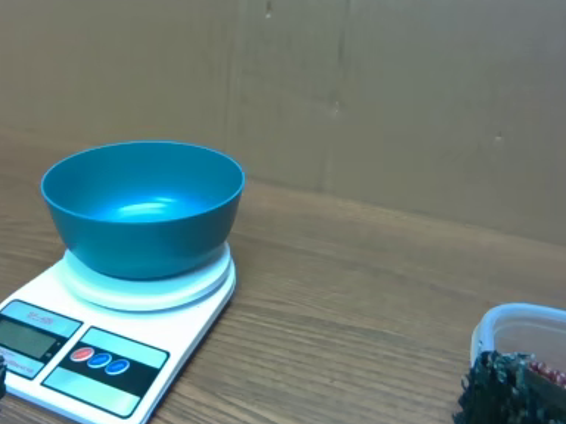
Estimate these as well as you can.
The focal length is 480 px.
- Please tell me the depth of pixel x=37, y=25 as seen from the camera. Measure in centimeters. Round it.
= 70
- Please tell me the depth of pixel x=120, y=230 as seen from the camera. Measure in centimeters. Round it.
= 32
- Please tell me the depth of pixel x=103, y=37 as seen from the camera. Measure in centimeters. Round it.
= 68
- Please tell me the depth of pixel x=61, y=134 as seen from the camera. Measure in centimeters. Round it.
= 77
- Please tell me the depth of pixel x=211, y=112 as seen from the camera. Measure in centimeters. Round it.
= 67
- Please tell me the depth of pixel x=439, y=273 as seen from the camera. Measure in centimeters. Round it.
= 50
